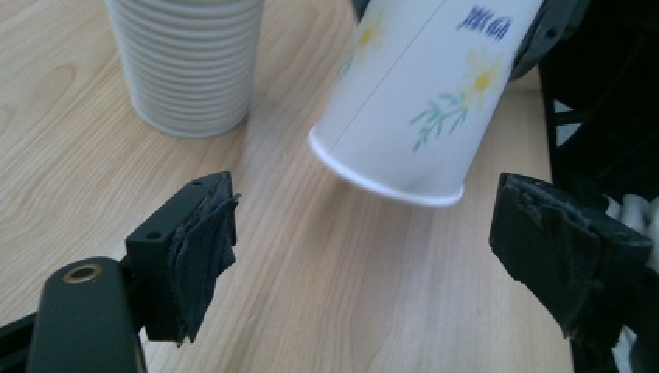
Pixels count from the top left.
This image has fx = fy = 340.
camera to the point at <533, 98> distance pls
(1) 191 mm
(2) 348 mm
2
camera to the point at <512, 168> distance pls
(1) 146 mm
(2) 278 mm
2
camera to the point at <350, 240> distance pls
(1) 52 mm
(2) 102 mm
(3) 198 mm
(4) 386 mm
3
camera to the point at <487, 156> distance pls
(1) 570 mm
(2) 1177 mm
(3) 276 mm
3
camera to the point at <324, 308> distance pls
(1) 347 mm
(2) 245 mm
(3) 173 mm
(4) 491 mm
3
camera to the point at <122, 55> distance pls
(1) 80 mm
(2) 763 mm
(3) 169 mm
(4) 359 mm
3
